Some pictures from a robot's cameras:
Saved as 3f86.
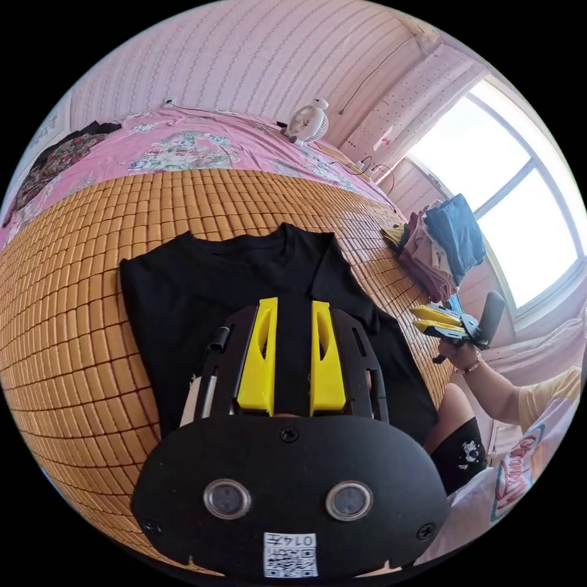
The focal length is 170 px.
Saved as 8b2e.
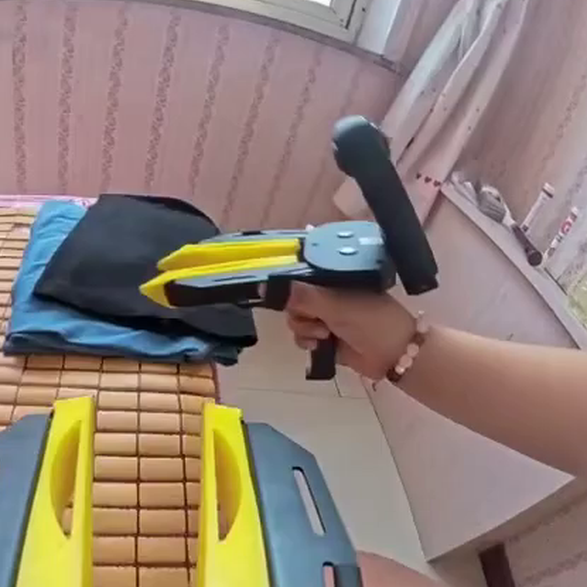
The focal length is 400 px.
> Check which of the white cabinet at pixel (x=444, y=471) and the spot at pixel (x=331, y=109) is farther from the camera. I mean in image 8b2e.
Out of the white cabinet at pixel (x=444, y=471) and the spot at pixel (x=331, y=109), the one further from the camera is the spot at pixel (x=331, y=109).
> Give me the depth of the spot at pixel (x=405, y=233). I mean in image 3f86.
From the lens, the spot at pixel (x=405, y=233) is about 56.0 centimetres away.
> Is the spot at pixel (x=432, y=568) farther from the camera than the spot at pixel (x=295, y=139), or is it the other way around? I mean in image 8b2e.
Between the spot at pixel (x=432, y=568) and the spot at pixel (x=295, y=139), the one lying at greater depth is the spot at pixel (x=295, y=139).
